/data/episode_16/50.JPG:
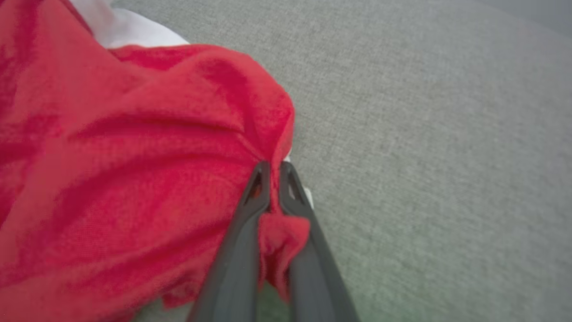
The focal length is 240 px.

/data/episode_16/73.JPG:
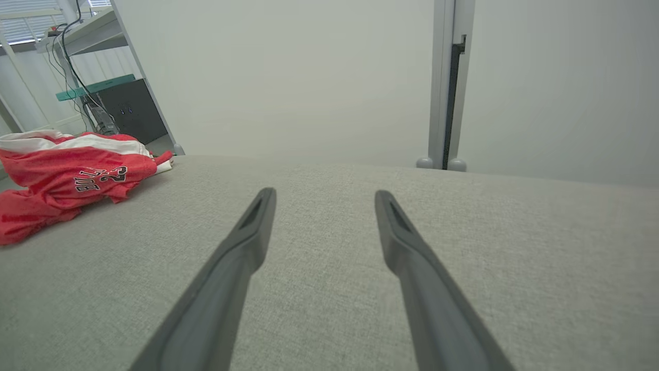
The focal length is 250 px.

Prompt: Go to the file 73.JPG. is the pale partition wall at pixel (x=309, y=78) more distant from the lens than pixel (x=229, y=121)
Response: no

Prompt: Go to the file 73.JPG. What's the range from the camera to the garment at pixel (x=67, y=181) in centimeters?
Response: Its depth is about 33.7 cm.

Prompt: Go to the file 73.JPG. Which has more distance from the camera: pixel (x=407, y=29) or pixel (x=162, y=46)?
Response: Pixel (x=162, y=46) is more distant.

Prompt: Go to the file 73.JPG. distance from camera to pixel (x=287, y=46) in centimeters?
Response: 62.3 cm from the camera.

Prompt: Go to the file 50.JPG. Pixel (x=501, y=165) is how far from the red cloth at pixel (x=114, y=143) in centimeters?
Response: It's about 16.7 cm.

